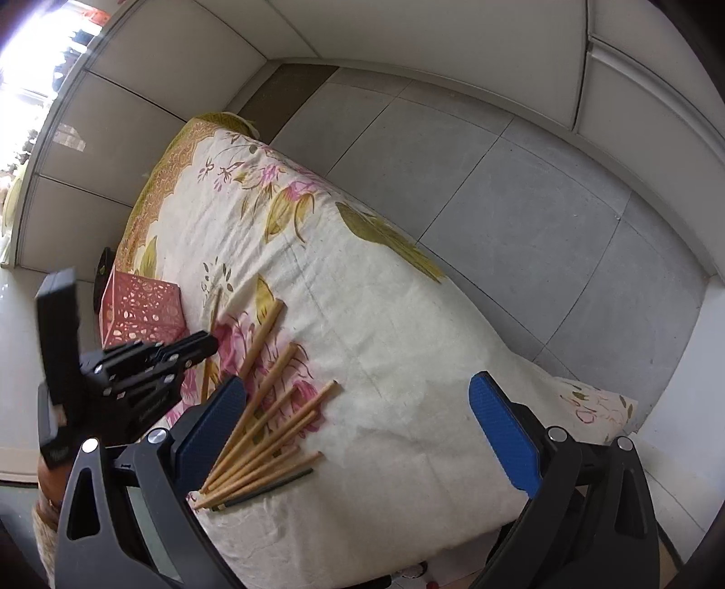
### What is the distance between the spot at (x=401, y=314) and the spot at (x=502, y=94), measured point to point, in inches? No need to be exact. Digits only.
20

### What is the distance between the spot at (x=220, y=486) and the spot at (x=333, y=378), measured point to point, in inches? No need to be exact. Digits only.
8

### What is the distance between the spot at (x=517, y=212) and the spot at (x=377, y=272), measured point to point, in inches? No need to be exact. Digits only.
15

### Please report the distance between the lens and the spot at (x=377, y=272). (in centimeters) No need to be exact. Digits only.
18

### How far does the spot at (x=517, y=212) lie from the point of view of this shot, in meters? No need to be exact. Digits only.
0.42

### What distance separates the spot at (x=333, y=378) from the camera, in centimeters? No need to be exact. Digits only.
19

